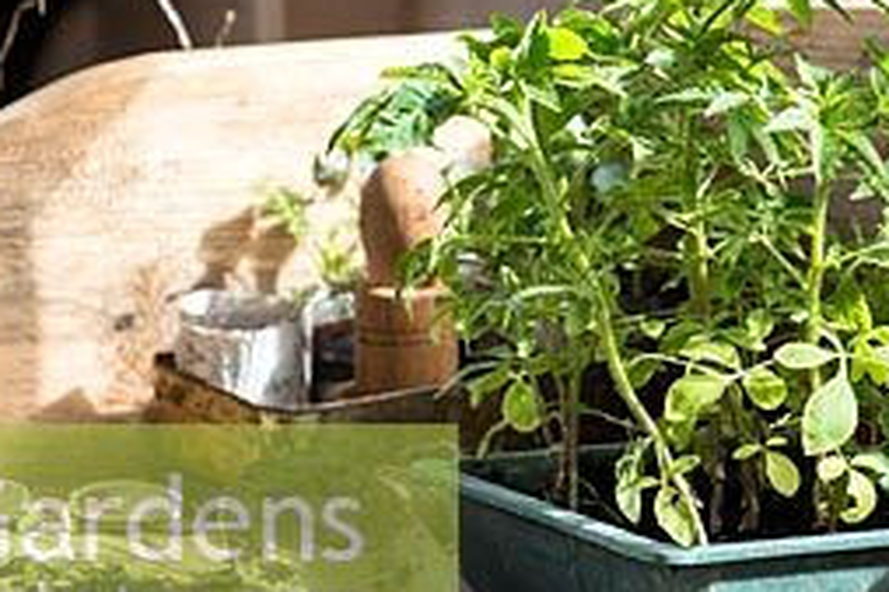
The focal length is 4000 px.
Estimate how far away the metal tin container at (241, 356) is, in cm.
225.8
